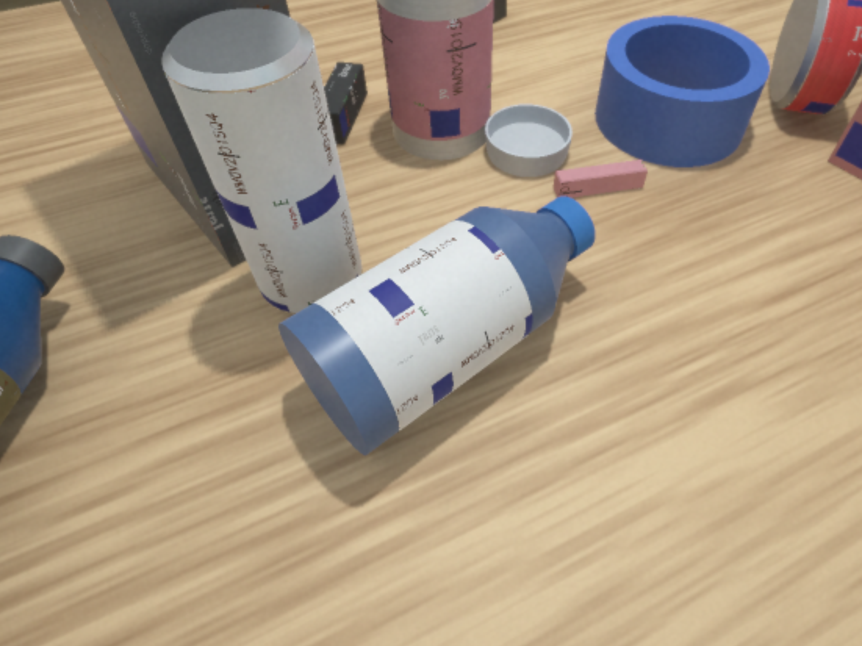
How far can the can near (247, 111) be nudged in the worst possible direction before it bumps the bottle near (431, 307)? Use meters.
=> 0.02
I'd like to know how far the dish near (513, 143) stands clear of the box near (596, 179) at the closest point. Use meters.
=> 0.01
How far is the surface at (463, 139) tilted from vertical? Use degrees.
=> 1
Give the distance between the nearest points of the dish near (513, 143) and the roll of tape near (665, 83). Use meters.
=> 0.03
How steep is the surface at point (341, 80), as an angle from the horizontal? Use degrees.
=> 0
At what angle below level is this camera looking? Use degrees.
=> 54
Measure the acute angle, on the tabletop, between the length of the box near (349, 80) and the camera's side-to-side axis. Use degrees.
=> 79
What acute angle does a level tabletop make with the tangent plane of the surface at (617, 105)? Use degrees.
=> 90
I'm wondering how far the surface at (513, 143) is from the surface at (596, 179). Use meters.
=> 0.06
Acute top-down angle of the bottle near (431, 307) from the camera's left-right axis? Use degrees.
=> 38
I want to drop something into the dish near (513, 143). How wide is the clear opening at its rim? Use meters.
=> 0.05
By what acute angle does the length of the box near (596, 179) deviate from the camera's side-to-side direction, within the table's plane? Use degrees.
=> 9
